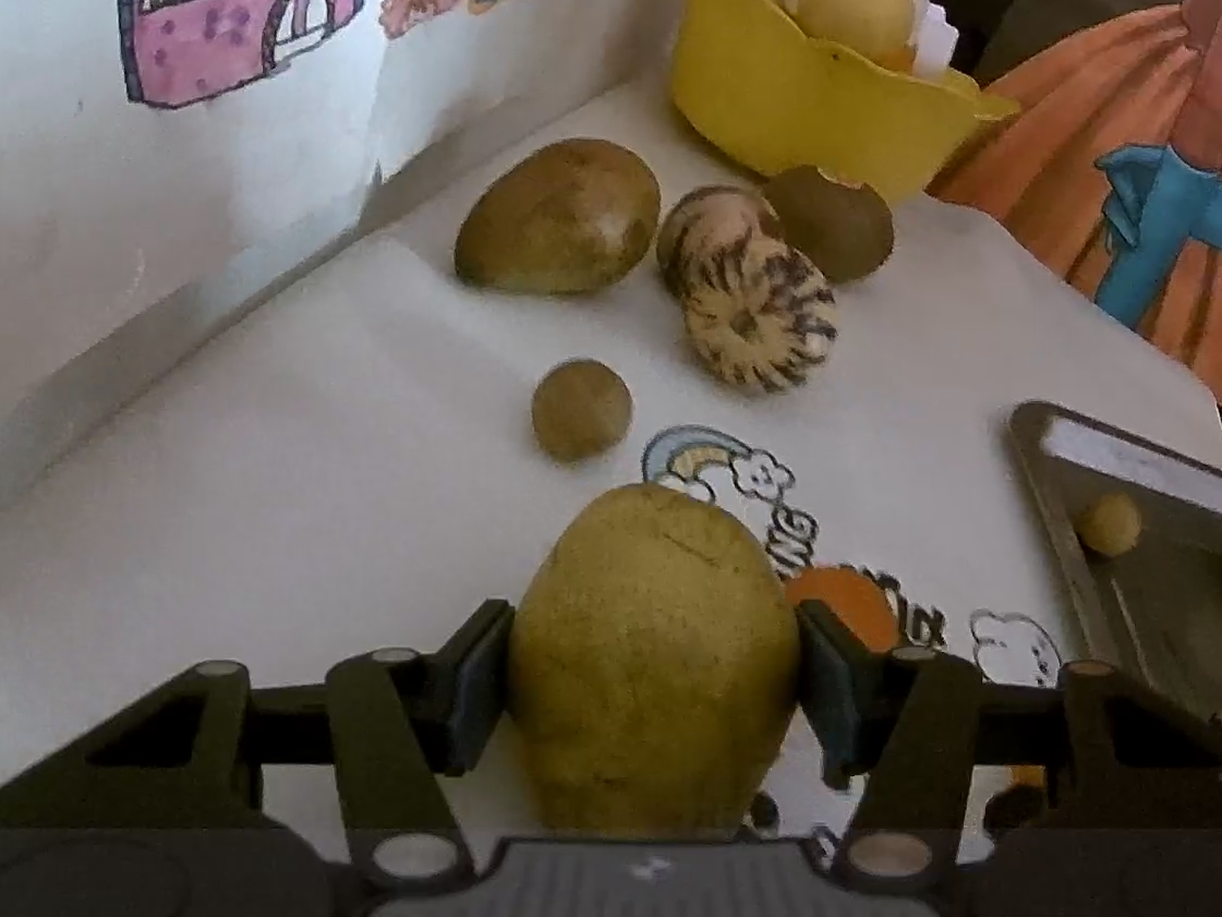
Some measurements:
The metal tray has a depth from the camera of 270 millimeters.
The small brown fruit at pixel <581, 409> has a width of 27 millimeters.
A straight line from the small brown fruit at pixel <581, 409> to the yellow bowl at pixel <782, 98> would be 243 millimeters long.
